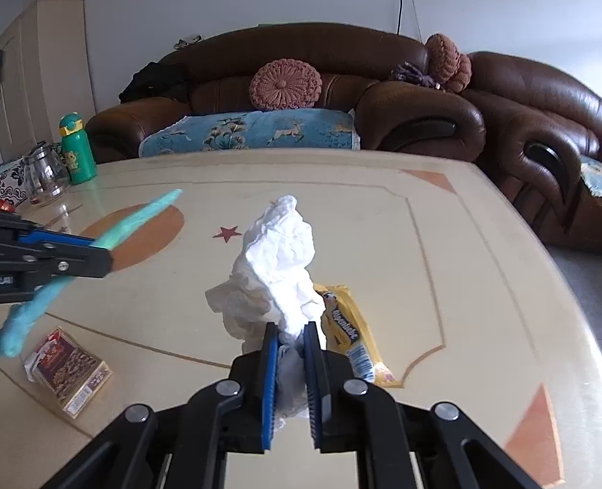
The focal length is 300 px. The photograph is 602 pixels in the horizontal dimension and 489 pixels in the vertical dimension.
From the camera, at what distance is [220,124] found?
1.14 metres

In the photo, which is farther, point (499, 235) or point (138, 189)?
point (138, 189)

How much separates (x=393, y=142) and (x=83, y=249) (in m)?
1.04

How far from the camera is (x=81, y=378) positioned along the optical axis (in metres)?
0.17

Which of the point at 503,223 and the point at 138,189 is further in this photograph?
the point at 138,189

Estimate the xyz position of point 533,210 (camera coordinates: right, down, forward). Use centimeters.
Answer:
(100.6, -16.1, 98.2)

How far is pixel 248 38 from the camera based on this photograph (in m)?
1.38

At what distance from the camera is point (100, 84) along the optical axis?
6.173ft

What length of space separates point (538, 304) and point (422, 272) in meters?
0.15

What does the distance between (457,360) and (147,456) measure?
0.779 feet

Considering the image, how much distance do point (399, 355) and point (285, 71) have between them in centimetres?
145.6

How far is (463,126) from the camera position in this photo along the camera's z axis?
0.87m

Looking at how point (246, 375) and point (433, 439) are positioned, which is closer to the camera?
point (433, 439)

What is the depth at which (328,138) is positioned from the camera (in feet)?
3.27

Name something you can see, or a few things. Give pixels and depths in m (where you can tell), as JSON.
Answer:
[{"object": "green bottle", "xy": [77, 150], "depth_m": 0.597}, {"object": "crumpled white tissue", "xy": [280, 263], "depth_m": 0.107}, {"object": "cream table", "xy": [460, 263], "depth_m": 0.313}, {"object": "small patterned box", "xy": [69, 371], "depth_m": 0.176}, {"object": "glass pot", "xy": [45, 179]}, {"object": "yellow snack wrapper", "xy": [352, 330], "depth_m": 0.211}]

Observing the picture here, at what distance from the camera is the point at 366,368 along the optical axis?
187 mm

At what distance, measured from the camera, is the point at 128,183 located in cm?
58.3

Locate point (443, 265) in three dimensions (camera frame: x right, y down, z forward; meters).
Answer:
(0.165, 0.022, 0.313)
